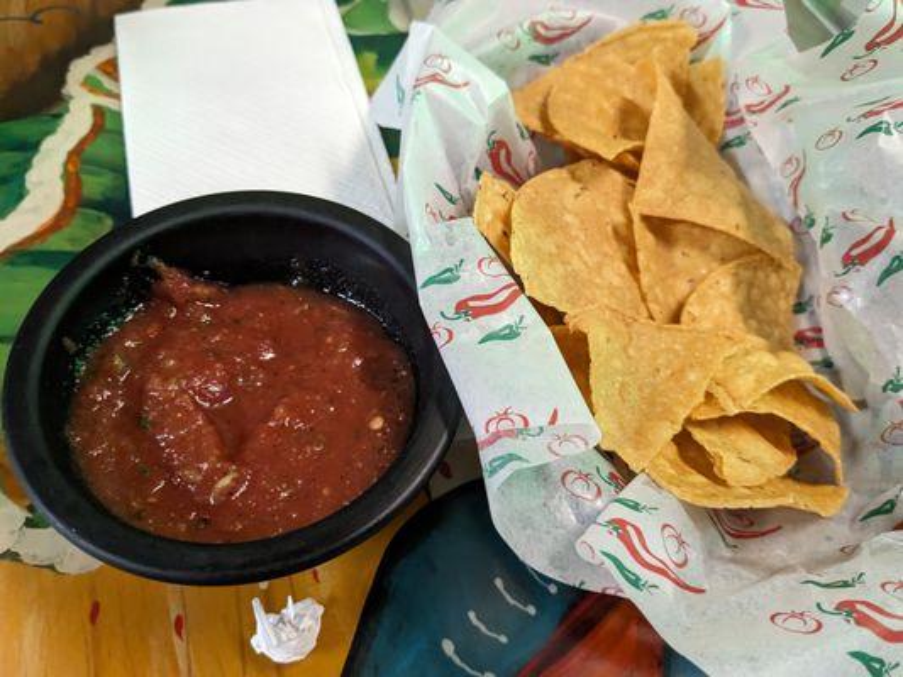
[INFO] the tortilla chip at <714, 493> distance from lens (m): 0.455
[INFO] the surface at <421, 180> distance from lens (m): 0.487
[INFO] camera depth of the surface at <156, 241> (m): 0.474
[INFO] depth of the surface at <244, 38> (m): 0.616
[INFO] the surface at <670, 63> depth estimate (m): 0.555
